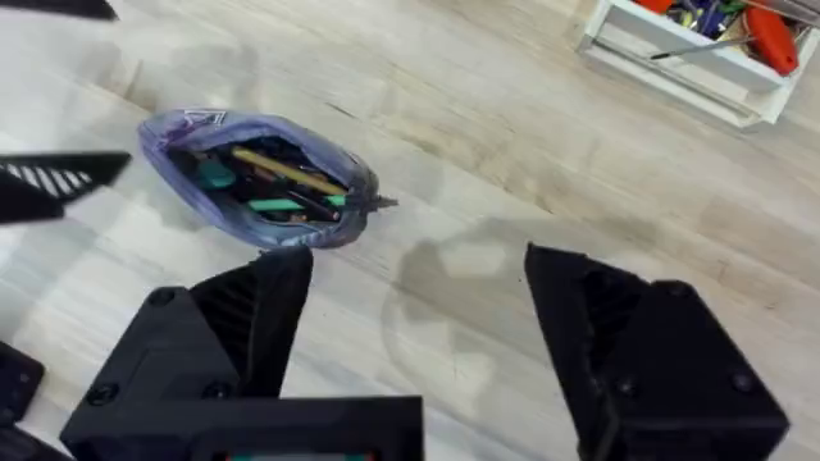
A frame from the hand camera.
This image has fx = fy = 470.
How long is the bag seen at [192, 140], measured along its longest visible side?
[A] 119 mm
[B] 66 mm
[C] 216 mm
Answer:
C
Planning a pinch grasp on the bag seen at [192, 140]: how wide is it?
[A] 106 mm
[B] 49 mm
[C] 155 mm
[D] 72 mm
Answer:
A
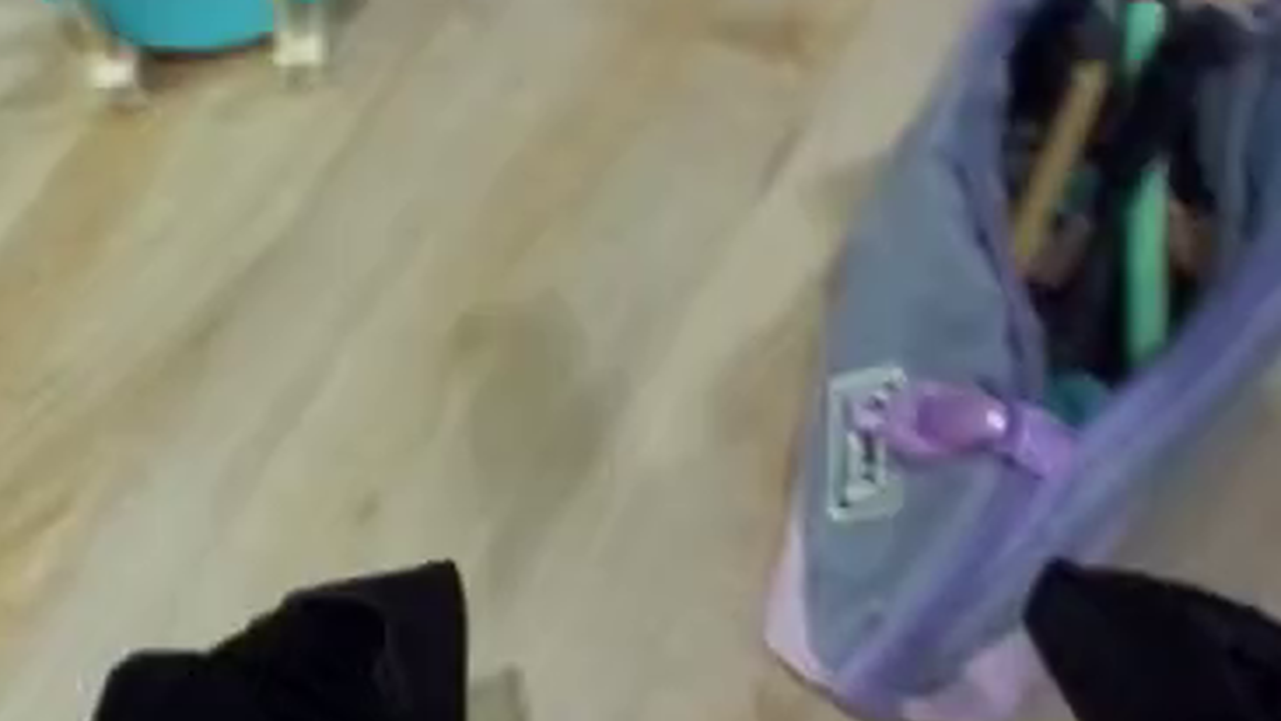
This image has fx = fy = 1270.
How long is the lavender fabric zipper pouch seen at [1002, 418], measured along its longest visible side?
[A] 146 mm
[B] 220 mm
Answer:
B
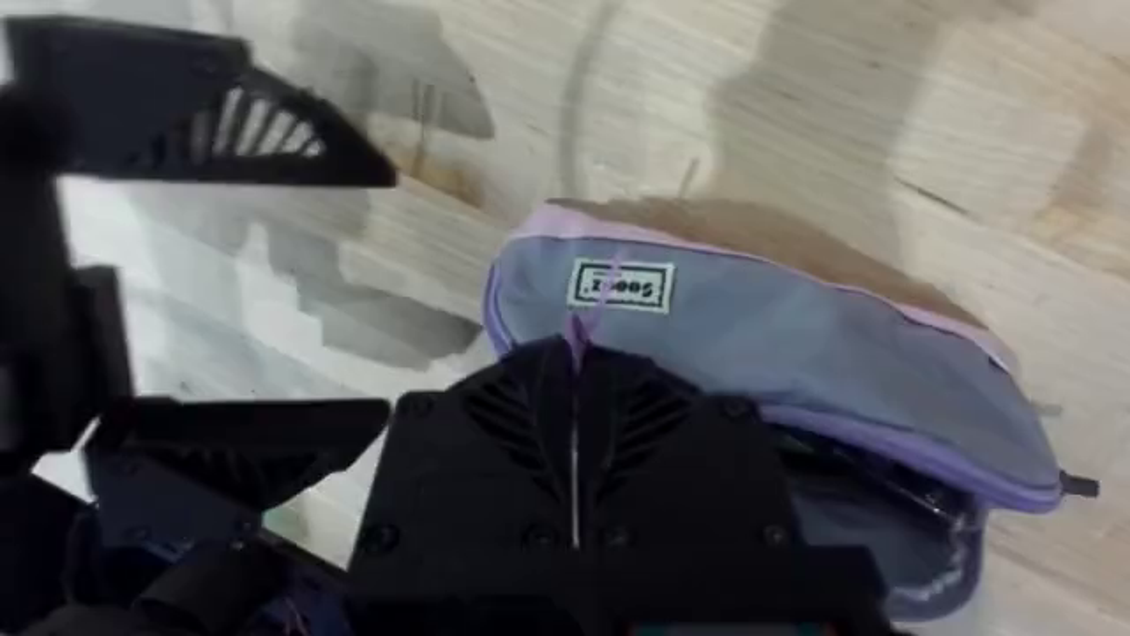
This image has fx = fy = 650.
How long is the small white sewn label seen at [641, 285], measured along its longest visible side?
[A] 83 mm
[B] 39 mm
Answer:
B
